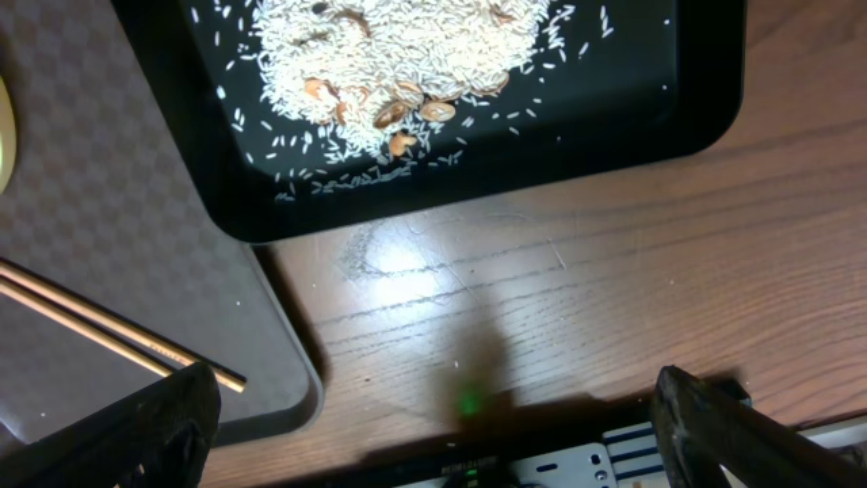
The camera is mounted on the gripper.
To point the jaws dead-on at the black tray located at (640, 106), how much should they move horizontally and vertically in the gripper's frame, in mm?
115 mm right and 39 mm up
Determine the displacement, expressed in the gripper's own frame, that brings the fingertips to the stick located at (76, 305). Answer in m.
0.252 m left, 0.098 m down and 0.188 m forward
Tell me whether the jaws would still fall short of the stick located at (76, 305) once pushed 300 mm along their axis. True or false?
False
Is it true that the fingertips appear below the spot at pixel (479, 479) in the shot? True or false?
False
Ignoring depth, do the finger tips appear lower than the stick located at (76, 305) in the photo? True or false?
True
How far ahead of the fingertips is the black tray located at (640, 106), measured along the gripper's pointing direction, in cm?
17.9 cm
